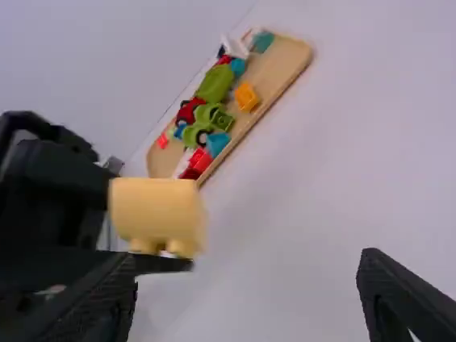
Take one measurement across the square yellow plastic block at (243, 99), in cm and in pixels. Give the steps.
Real size ≈ 3.4 cm
Opposite edges: (238, 105), (253, 90)
Size in the image = √((253 - 238)² + (105 - 90)²) = 21 px
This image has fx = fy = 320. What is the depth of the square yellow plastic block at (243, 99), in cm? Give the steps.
Distance = focal length · real size / size in the image = 320 · 3.4 / 21 = 51.8 cm
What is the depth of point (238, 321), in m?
0.33
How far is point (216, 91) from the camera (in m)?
0.58
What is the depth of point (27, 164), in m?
0.14
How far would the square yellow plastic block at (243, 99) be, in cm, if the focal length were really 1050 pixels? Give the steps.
Distance = focal length · real size / size in the image = 1050 · 3.4 / 21 = 170.0 cm
